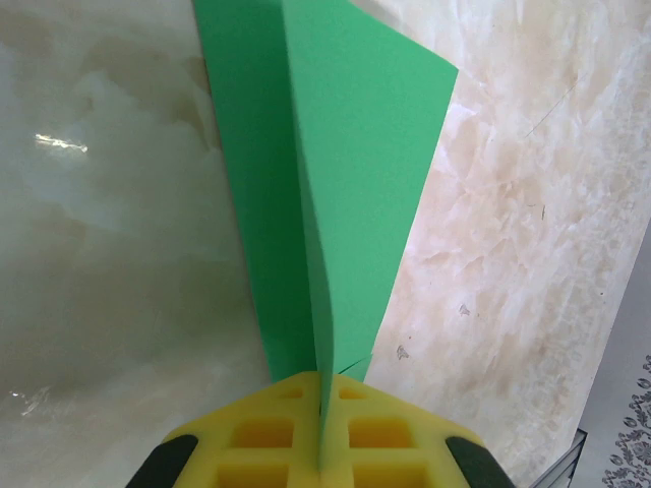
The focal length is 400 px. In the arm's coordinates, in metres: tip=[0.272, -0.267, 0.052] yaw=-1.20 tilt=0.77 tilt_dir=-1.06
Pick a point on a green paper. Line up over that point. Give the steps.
Green paper: pixel (346, 183)
Spot straight below the gripper: (234, 329)
Offset right in the image ≈ 0.042 m
Offset up in the image ≈ 0.038 m
Image right, in the arm's axes = (cos(yaw), sin(yaw)) = (cos(-1.20), sin(-1.20)) = (0.362, -0.932)
Image up, in the arm's axes = (-sin(yaw), cos(yaw)) = (0.932, 0.362)
Move = offset right × image right + offset up × image up = 0.042 × (0.362, -0.932) + 0.038 × (0.932, 0.362) = (0.051, -0.025) m
Target = tip + move = (0.272, -0.267) + (0.051, -0.025) = (0.323, -0.292) m
Distance to move = √(0.051² + (-0.025)²) = 0.057 m
Lined up already (within 0.02 m)? 0.057 ≥ 0.02, so no
